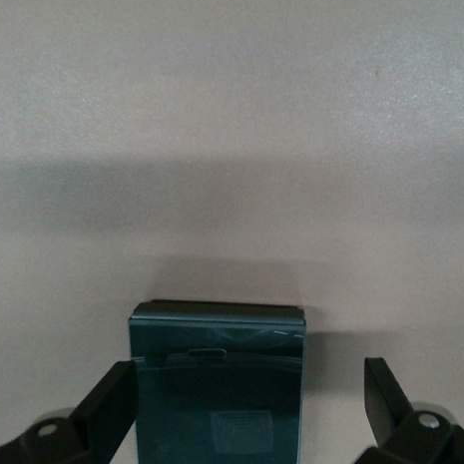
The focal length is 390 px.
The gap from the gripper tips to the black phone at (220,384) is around 0.022 metres.
